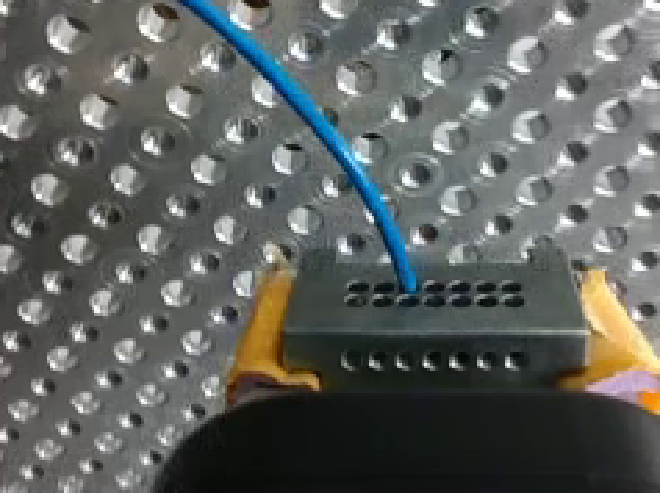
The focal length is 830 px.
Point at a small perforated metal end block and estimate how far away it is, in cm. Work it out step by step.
Position in the image: (486, 330)
Opposite edges: (287, 317), (583, 317)
Size in pixels = 583 - 287 = 296 px
True size ≈ 4.0 cm
Depth = focal length · true size / size in pixels = 830 · 4.0 / 296 = 11.2 cm
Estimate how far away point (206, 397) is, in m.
0.259
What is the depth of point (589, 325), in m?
0.119
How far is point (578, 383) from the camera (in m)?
0.111
